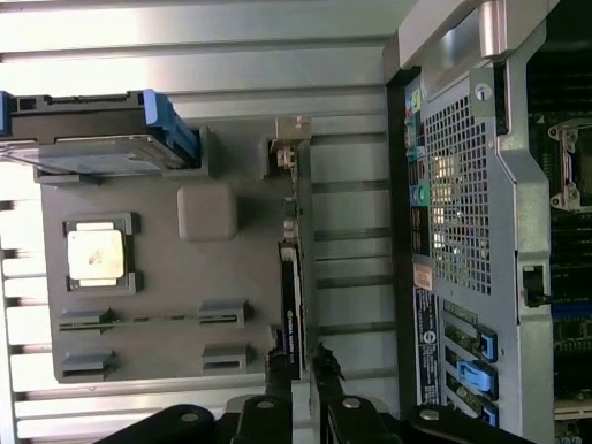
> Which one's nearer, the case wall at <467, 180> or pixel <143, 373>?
The case wall at <467, 180>
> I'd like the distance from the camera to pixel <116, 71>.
Around 36.7 centimeters
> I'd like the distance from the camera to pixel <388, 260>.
Around 38.2 centimeters
